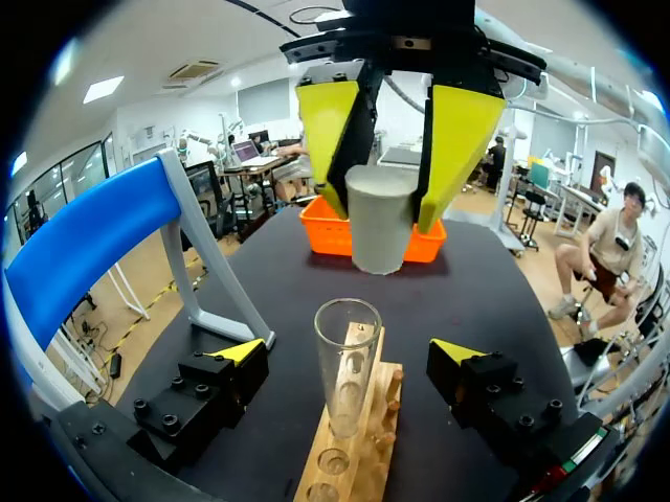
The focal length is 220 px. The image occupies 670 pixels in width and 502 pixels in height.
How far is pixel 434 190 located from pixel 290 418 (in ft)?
0.849

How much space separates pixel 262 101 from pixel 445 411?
6467mm

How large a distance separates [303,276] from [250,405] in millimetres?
253

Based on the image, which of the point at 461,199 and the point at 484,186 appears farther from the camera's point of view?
the point at 484,186

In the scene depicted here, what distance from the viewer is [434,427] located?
18.4 cm

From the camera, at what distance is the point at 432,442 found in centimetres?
16.7

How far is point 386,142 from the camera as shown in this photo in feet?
14.616

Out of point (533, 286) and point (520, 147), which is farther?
point (520, 147)

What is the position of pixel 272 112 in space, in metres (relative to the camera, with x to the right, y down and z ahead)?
(-1.868, -3.829, 4.546)

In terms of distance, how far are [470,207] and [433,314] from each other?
314.1 cm

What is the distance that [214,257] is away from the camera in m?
0.207

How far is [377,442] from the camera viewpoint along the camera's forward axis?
0.534 feet

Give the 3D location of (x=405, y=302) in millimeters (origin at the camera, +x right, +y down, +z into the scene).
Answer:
(99, 68, 353)

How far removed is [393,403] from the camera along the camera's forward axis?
0.158 m

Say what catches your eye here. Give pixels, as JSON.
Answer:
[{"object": "grey stopper", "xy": [376, 225]}, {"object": "glass tube", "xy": [345, 377]}]

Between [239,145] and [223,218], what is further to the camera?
[239,145]

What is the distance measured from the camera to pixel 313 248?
478 millimetres

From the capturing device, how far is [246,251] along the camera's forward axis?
0.494m
